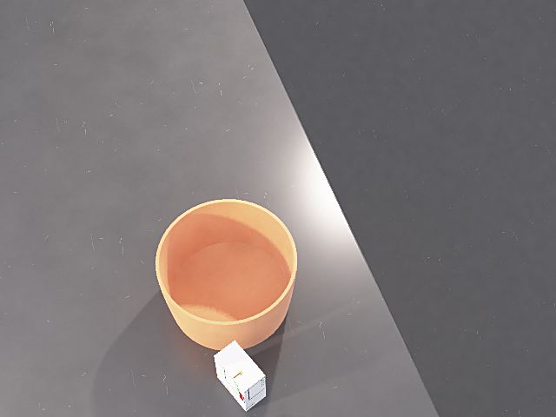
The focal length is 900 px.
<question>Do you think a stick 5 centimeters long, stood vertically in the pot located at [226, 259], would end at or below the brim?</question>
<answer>yes</answer>
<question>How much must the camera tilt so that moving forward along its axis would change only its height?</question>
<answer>31 degrees</answer>
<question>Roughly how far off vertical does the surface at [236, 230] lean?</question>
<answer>5 degrees</answer>
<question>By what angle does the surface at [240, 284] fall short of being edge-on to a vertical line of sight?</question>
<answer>90 degrees</answer>
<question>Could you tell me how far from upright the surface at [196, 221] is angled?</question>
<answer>3 degrees</answer>
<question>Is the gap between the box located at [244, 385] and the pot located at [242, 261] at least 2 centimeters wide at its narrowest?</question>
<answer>no</answer>
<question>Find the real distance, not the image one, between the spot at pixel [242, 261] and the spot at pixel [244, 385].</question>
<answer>19 centimeters</answer>
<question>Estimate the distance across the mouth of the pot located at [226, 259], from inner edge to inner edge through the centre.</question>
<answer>15 centimeters</answer>
